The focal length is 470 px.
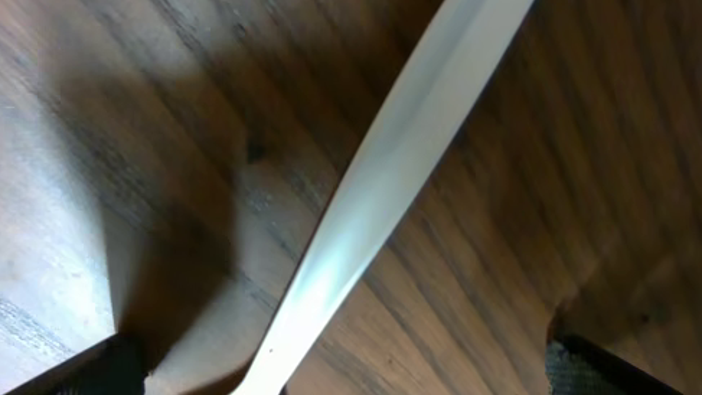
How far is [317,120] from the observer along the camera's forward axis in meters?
0.07

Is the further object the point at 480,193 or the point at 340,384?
the point at 340,384

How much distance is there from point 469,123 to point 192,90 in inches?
1.70

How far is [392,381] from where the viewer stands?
0.338 ft

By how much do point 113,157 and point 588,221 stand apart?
83 mm

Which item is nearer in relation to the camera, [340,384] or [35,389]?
[35,389]

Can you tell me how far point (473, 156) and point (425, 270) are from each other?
0.02 meters

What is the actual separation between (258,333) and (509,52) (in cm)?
6.9

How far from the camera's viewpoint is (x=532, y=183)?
8.1 centimetres

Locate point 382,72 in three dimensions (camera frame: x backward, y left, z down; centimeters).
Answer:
(-7.0, -0.5, -1.9)

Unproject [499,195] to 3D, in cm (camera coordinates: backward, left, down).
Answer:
(-8.1, -2.6, 0.0)

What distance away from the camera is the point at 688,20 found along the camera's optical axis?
69 mm

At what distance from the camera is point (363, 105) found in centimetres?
7.3

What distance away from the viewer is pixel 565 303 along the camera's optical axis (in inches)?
3.72

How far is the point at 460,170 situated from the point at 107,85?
57mm

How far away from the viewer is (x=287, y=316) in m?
0.09

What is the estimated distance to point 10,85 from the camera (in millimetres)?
68

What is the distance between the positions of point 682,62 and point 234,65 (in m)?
0.07

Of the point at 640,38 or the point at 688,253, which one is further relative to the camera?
the point at 688,253

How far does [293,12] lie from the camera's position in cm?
6.5

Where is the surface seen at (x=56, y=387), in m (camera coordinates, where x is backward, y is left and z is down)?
(-0.068, 0.044, 0.028)
